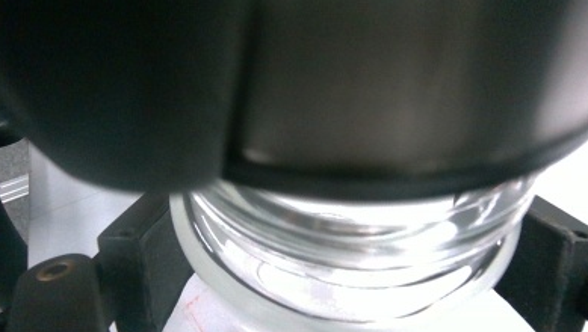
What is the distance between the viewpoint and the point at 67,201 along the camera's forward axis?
0.249 m

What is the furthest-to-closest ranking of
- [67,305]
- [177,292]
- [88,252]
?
[88,252] → [177,292] → [67,305]

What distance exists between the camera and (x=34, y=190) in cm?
25.7

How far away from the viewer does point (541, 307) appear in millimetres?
71

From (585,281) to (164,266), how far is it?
0.294 ft

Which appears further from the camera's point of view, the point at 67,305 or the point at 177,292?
the point at 177,292

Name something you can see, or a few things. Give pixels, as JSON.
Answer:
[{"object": "glass jar", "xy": [352, 243]}]

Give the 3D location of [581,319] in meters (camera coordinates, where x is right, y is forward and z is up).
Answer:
(0.062, 0.068, -0.033)

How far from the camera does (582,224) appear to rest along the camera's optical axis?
0.225ft

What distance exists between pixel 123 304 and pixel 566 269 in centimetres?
9.2

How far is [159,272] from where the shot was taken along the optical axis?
0.234 feet

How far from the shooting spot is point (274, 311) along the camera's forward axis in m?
0.067

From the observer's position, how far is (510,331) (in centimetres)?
17.5

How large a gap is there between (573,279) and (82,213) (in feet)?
0.901

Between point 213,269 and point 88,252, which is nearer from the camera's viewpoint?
point 213,269

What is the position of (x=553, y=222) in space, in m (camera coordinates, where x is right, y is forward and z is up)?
(0.056, 0.069, -0.012)

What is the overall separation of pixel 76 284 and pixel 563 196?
0.951 ft

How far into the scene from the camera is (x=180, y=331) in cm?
18.4
